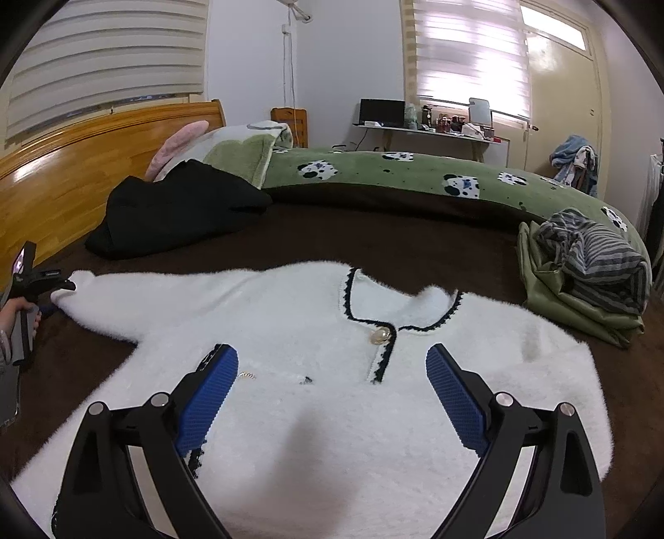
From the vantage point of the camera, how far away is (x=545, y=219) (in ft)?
1.456

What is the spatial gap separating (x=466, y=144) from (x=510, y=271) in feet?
5.176

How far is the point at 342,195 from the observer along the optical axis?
0.624m

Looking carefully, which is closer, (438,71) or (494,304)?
(494,304)

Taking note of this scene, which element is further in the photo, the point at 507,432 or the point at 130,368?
the point at 130,368

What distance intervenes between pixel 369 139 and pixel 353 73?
24.28 inches

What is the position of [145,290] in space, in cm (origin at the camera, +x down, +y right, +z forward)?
(2.2, -28.6, 31.9)

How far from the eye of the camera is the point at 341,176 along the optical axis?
0.624 meters

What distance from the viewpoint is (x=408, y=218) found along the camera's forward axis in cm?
57.8

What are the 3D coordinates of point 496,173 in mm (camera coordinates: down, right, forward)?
(-283, 453, 558)

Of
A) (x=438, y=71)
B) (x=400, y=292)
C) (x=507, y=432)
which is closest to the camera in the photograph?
(x=507, y=432)

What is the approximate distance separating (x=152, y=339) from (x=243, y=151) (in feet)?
1.963

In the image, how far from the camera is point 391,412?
173 mm

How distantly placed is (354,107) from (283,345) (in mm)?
2071

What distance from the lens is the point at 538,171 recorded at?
1.377m

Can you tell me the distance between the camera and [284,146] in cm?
78.1

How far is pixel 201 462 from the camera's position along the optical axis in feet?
0.420

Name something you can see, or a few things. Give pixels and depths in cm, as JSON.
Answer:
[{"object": "fluffy white cardigan", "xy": [332, 331], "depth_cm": 25.7}, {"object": "brown bedspread", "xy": [394, 240], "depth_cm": 48.4}, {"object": "green panda-print blanket", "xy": [415, 174], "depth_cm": 57.7}]
